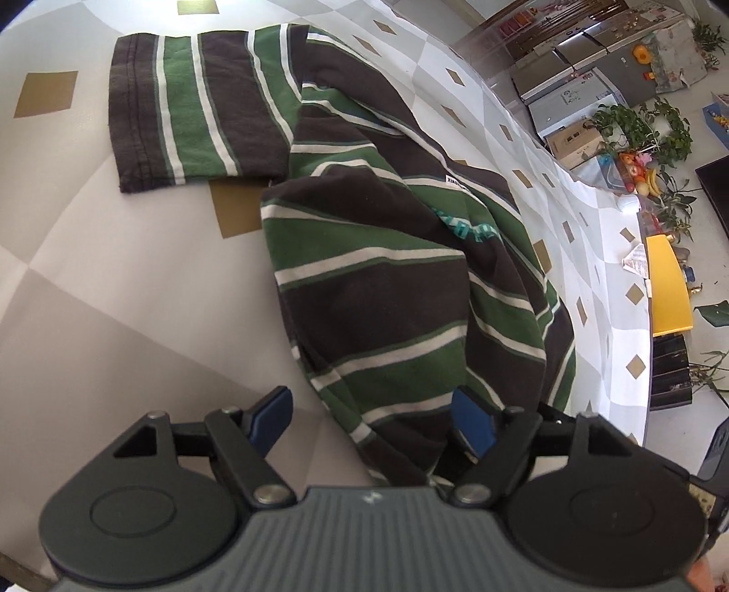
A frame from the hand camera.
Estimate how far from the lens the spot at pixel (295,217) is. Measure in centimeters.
~15.7 centimetres.
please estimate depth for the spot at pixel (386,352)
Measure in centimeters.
~17.0 centimetres.
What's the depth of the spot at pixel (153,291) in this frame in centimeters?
~13.0 centimetres.
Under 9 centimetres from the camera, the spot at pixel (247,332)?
No.
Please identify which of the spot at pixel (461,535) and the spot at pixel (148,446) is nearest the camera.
The spot at pixel (461,535).
